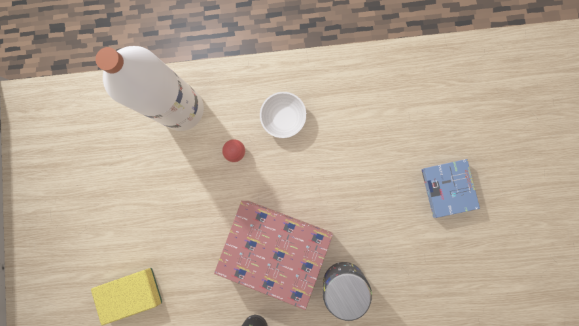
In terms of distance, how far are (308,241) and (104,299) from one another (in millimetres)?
390

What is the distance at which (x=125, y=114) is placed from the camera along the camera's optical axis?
90.3 cm

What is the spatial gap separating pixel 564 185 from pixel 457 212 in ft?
0.674

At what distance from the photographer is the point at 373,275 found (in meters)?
0.842

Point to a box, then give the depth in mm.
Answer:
(450, 188), 819 mm

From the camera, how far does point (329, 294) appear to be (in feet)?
2.349

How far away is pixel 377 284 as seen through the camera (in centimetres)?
84.0

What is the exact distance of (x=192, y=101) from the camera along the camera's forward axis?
0.814 metres

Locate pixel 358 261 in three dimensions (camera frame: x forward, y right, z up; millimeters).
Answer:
(846, 127, -181)

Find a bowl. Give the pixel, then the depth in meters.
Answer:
(282, 114), 0.877 meters

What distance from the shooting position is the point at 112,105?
907mm

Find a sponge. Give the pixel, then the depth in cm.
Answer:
(126, 296), 83.5 cm

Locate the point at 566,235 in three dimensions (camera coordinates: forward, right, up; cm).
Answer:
(82.4, 49.4, -12.9)

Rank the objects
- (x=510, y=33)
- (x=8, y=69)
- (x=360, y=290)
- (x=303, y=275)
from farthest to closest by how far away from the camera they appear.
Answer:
1. (x=8, y=69)
2. (x=510, y=33)
3. (x=303, y=275)
4. (x=360, y=290)

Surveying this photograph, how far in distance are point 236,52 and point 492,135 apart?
93.5cm

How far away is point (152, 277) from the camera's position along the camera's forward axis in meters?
0.857

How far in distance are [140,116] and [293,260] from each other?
411 millimetres

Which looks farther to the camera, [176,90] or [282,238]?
[282,238]

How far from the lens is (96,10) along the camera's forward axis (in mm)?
1584

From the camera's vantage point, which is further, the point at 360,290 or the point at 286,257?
the point at 286,257
